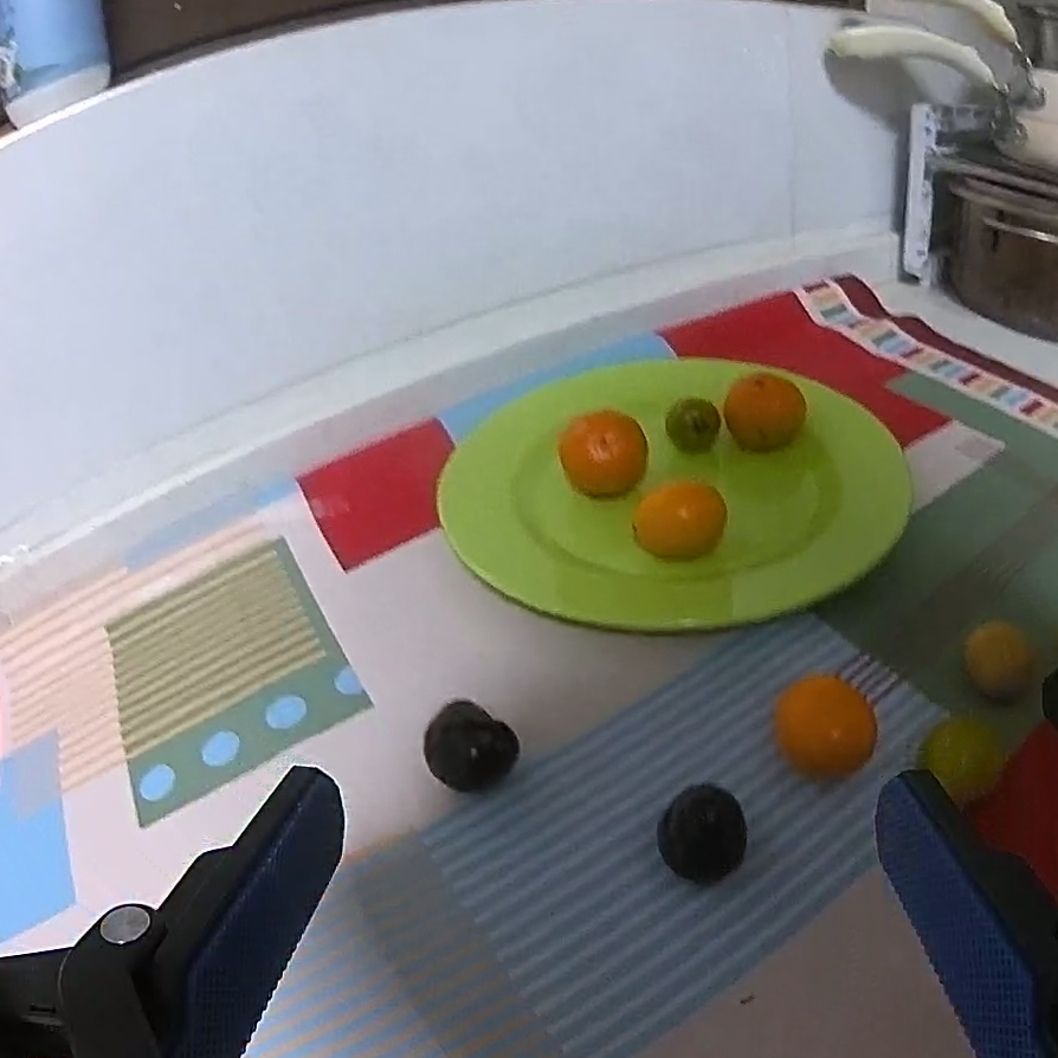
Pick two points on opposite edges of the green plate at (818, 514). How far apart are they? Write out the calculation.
Actual size: about 21.4 cm
Edge pixels: (438, 494), (910, 494)
Size in pixels = 910 - 438 = 472 px
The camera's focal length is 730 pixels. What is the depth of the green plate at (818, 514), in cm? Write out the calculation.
Depth = focal length * actual size / size in pixels = 730 * 21.4 / 472 = 33.1 cm
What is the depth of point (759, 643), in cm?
26.8
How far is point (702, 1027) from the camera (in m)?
0.16
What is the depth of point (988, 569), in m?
0.29
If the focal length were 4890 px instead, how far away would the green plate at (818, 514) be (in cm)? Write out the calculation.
Depth = focal length * actual size / size in pixels = 4890 * 21.4 / 472 = 221.7 cm
